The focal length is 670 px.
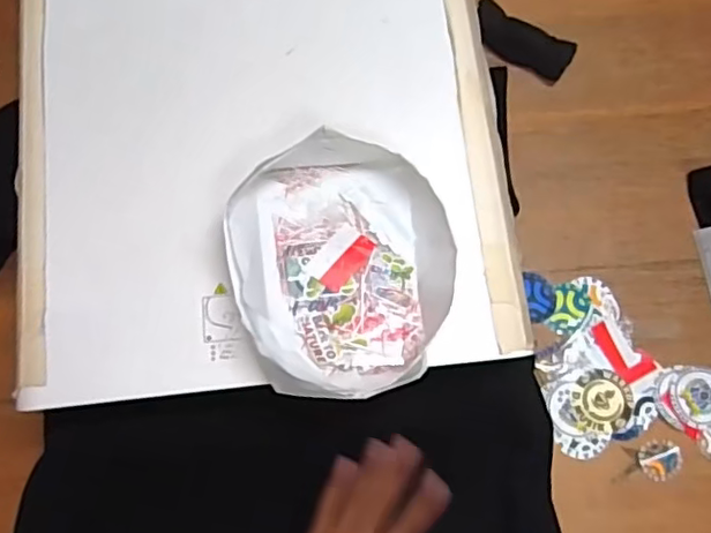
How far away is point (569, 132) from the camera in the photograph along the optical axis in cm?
75.5

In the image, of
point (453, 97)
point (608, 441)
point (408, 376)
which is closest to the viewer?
point (408, 376)

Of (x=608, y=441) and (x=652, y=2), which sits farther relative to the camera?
(x=652, y=2)

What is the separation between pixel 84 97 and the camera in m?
0.570

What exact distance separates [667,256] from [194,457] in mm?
531

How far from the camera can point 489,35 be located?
2.488 feet

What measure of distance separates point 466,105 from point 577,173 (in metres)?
0.230

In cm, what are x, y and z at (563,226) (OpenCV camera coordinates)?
(22.6, -4.3, 73.4)

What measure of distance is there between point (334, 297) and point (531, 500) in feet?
0.934

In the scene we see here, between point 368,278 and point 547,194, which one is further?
point 547,194

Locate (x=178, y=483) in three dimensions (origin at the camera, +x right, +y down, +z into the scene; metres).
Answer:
(-0.173, 0.212, 0.653)

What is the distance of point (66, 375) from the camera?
1.687 ft

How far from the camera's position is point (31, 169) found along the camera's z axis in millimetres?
559

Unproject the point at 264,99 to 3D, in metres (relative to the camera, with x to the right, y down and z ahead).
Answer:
(-0.078, -0.143, 0.575)

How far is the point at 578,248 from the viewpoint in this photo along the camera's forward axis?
2.394 ft

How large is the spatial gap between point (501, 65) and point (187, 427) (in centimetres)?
51.8

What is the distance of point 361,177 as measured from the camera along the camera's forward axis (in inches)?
21.71

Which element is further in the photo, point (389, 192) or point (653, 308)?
point (653, 308)

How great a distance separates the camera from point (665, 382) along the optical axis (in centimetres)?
67.9

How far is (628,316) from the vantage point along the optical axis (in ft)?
2.322

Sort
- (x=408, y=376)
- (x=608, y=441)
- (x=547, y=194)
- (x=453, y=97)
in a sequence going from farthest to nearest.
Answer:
(x=547, y=194), (x=608, y=441), (x=453, y=97), (x=408, y=376)

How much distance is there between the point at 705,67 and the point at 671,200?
0.173 m

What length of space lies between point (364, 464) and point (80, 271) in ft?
0.937
